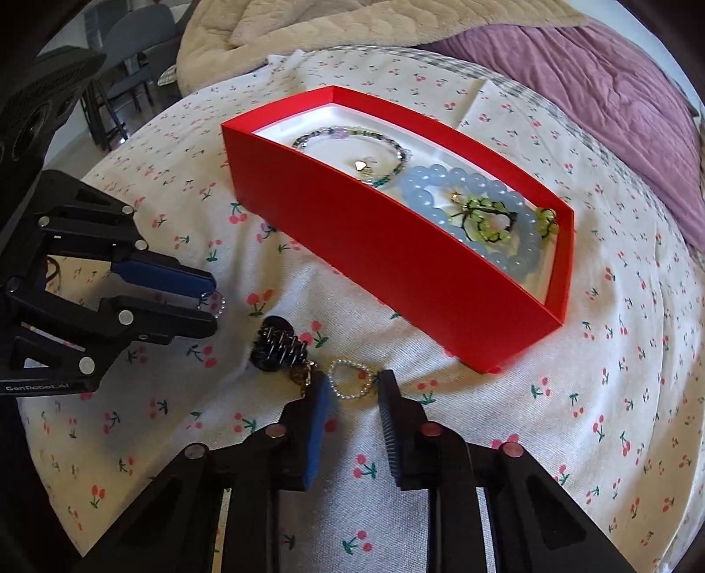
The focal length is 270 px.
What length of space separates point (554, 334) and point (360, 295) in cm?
11.6

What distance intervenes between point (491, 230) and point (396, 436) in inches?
3.87

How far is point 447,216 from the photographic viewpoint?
10.9 cm

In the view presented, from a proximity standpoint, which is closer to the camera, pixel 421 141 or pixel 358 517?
pixel 358 517

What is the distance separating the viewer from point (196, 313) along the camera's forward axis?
11.3cm

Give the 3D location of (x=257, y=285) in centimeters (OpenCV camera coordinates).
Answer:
(-5.0, -1.3, 13.4)

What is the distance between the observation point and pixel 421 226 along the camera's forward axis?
0.277 ft

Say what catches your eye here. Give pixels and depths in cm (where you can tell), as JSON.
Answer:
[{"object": "pearl ring", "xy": [353, 379]}, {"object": "black clip", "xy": [278, 348], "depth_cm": 10.9}, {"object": "red box", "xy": [388, 247], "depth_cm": 10.1}]

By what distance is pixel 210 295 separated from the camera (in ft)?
0.432

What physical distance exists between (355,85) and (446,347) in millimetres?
330

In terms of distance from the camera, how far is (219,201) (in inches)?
6.16

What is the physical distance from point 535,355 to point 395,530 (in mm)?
109

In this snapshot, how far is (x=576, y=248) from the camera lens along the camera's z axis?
155mm

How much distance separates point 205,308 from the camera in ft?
0.423

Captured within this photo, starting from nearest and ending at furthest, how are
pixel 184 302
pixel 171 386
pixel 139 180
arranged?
pixel 171 386
pixel 184 302
pixel 139 180

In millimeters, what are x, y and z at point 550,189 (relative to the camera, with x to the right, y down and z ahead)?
(180, -111, 182)

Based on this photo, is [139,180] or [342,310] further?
[139,180]

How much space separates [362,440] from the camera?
0.340 ft
